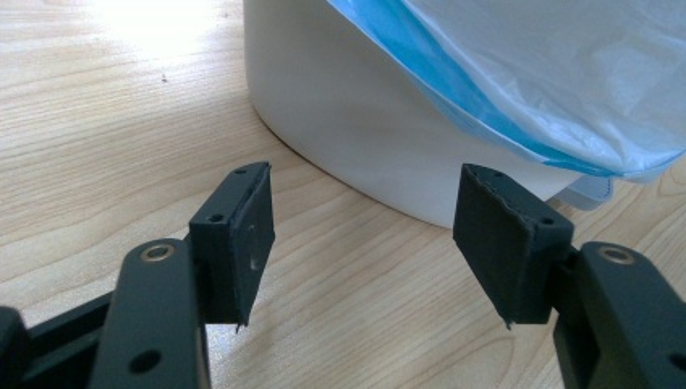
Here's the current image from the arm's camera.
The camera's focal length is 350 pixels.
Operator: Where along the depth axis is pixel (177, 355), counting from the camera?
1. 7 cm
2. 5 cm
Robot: 2.
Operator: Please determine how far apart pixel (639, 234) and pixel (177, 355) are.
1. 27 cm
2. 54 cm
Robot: 1.
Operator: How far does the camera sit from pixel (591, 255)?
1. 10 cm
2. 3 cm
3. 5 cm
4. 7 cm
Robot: 4.
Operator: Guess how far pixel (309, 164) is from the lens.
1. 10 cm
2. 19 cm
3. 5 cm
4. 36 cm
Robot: 2.
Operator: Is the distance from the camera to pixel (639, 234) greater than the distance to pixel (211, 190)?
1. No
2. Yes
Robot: 2.
